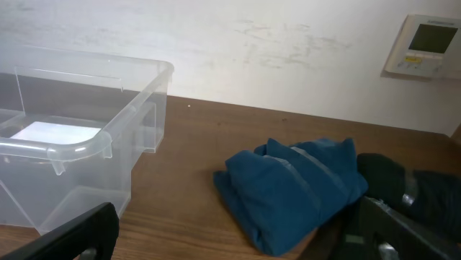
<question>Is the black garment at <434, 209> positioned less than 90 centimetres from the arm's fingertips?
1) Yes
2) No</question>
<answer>1</answer>
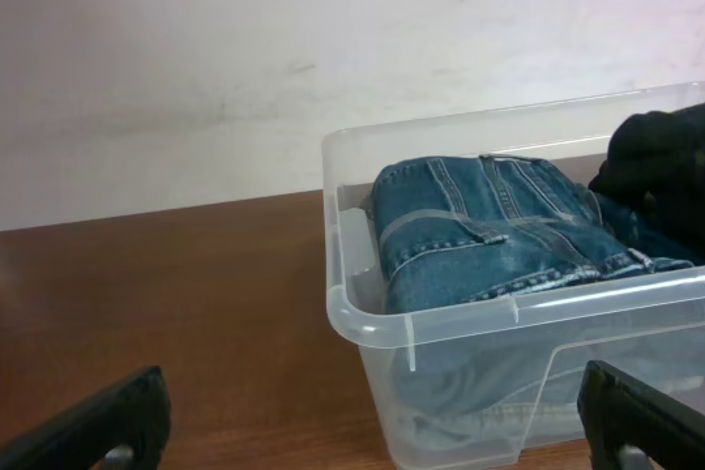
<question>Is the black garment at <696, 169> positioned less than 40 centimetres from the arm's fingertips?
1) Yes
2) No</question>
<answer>1</answer>
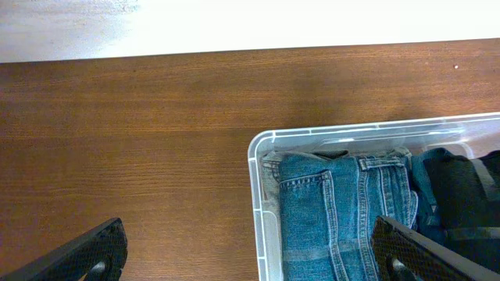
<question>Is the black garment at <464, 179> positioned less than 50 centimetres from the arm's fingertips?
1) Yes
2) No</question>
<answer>1</answer>
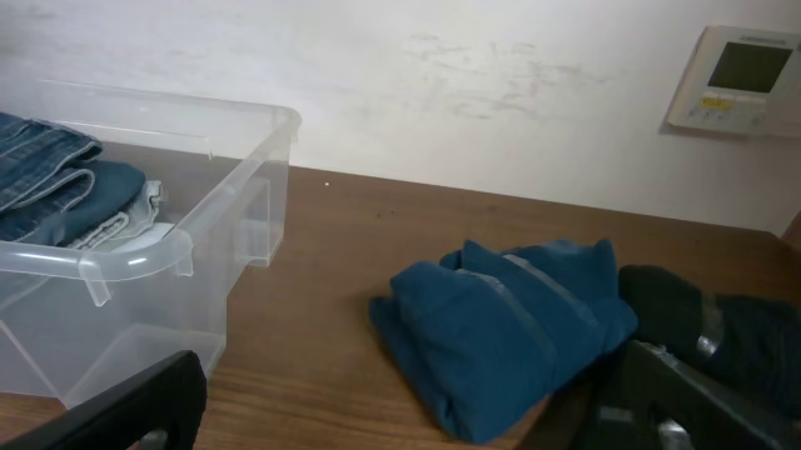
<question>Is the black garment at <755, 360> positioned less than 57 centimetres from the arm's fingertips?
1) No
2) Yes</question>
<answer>2</answer>
